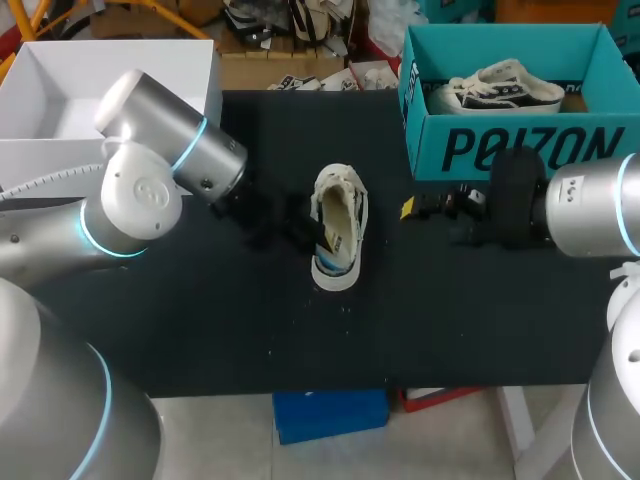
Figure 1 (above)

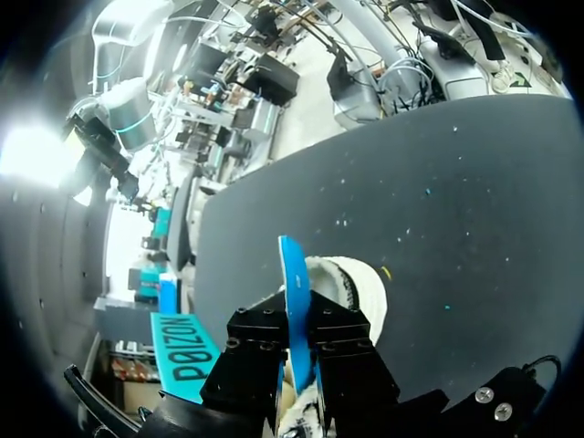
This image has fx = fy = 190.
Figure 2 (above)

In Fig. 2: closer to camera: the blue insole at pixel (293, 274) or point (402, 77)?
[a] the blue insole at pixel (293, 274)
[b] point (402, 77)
[a]
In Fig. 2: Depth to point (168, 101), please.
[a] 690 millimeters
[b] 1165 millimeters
[b]
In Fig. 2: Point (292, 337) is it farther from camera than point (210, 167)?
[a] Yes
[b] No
[b]
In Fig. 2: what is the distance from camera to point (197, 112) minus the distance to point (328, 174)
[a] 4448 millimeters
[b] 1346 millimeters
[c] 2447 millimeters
[b]
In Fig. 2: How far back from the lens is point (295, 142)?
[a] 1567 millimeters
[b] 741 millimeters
[a]
